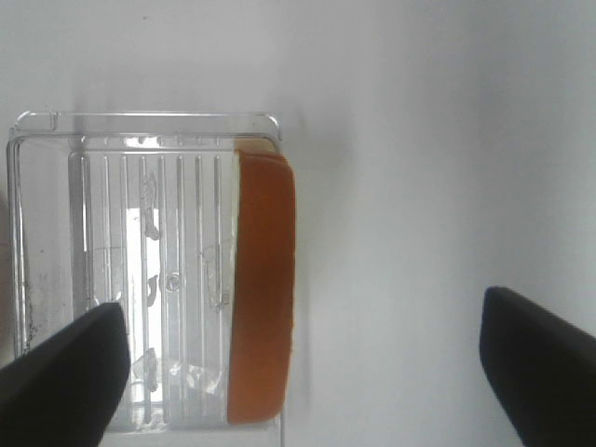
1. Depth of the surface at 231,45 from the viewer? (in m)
Approx. 0.279 m.
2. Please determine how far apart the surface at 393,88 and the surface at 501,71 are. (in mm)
Approx. 67 mm.
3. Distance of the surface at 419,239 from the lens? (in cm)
Approx. 29.1 cm.
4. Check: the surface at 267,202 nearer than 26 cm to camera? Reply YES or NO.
YES.
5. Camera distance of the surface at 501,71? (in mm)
Approx. 287 mm.
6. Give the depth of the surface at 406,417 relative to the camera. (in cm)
Approx. 29.9 cm.
